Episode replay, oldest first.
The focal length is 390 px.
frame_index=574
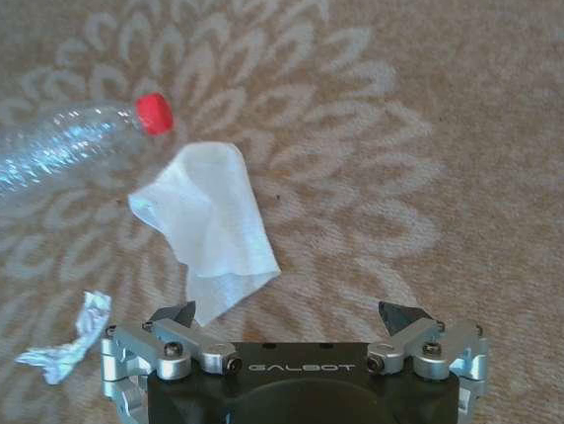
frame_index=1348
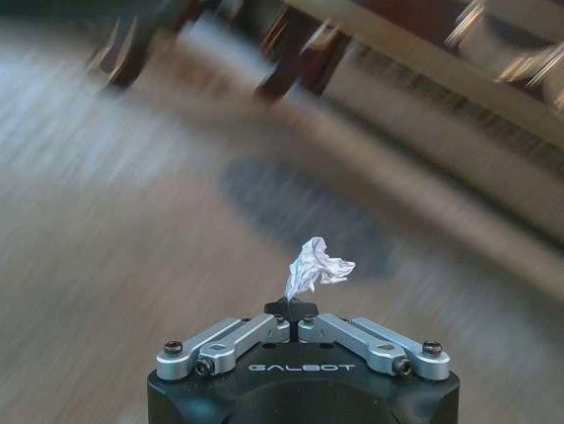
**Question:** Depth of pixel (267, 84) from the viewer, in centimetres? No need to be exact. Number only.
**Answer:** 139

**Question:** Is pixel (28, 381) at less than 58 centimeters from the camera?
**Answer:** Yes

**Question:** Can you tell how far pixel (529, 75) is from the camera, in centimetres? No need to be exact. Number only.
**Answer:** 51

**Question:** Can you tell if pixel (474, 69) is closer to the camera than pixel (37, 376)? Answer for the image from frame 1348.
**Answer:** No

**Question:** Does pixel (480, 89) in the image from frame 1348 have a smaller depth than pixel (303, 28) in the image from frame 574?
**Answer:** No

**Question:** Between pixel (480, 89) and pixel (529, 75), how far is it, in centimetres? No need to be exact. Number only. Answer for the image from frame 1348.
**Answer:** 6

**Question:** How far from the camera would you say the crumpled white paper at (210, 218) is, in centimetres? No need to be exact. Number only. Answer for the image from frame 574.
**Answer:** 30

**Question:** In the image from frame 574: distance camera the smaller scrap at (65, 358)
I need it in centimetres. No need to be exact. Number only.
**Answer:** 28

